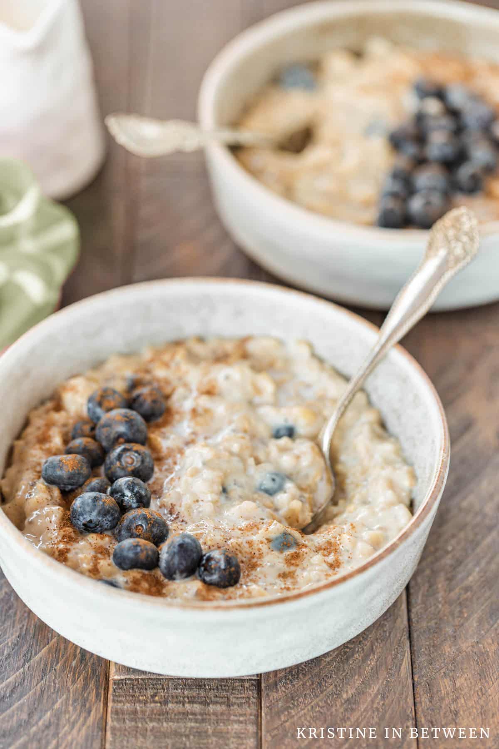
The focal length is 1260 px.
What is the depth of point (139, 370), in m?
0.439
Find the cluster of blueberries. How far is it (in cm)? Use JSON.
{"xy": [129, 490], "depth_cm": 38.2}
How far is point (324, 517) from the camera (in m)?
0.399
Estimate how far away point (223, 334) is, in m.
0.456
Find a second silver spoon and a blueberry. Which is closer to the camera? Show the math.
Second silver spoon: pixel (408, 313), depth ~ 41.8 cm
Blueberry: pixel (142, 527), depth ~ 37.1 cm
Depths: 37.1 < 41.8
Answer: blueberry
